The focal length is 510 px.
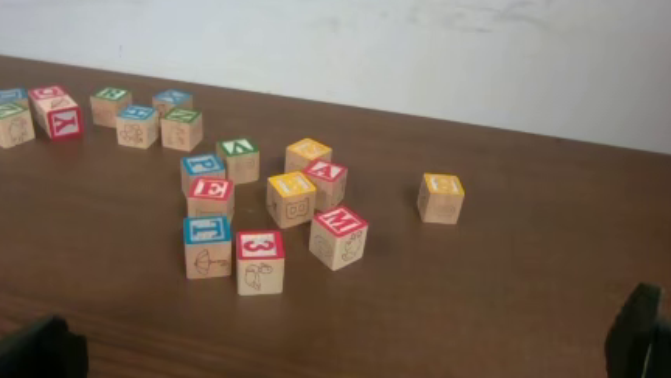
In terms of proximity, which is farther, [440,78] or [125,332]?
[440,78]

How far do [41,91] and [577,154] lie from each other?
22.93 inches

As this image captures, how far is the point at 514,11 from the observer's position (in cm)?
54.6

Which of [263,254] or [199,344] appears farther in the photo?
[263,254]

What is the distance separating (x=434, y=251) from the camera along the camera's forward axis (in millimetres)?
401

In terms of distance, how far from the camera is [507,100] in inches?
23.62

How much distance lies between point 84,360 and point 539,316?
1.059 feet

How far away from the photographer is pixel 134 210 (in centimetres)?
40.0

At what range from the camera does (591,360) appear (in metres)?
0.326

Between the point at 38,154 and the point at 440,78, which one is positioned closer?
the point at 38,154

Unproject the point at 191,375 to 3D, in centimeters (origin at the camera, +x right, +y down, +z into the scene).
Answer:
(-8.0, 10.3, 28.1)

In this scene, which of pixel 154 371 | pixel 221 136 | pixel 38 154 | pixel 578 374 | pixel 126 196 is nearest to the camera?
pixel 154 371

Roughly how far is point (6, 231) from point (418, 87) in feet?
1.463

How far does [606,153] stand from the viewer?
0.593 metres

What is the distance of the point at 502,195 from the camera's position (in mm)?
487

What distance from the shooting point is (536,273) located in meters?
0.394

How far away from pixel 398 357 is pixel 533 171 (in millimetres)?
306

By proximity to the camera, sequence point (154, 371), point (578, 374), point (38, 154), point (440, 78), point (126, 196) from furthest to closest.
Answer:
point (440, 78) > point (38, 154) > point (126, 196) > point (578, 374) > point (154, 371)

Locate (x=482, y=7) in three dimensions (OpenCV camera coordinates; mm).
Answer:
(161, -200, 548)

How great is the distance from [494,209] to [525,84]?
7.98 inches

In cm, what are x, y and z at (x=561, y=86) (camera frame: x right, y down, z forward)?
(26.2, -11.9, 58.4)

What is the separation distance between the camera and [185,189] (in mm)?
414

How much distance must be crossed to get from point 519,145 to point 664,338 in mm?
530
